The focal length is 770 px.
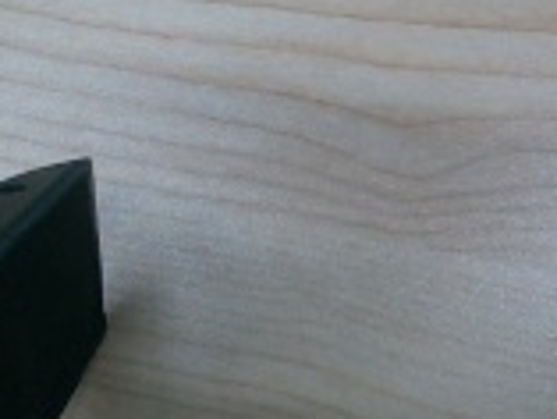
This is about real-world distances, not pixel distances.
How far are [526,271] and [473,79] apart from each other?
0.038 metres

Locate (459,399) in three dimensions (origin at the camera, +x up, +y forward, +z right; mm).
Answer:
(-29, 119, 28)

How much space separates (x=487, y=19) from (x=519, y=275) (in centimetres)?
5.2

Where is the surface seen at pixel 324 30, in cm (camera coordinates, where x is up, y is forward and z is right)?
(3.5, 14.7, 0.9)

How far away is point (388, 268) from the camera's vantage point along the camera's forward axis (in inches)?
5.01

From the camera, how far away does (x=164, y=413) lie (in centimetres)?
12.1

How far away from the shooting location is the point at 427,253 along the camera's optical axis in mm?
128

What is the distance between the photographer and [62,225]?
3.57 inches

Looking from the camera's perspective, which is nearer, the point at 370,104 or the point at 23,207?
the point at 23,207

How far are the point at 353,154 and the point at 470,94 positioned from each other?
2.5 centimetres

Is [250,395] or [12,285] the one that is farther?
[250,395]

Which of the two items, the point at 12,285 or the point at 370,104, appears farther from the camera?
the point at 370,104

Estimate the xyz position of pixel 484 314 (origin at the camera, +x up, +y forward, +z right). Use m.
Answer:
(-0.017, 0.123, 0.033)

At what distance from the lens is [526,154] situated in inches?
5.26

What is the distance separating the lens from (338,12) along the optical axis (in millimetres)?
148

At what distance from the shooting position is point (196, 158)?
0.138 meters

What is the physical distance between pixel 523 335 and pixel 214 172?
2.31 inches

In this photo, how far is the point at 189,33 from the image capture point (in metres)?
0.149

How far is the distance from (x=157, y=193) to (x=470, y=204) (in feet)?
0.177

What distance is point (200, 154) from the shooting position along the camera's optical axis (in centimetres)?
13.8

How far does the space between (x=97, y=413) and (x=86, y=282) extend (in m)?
0.032
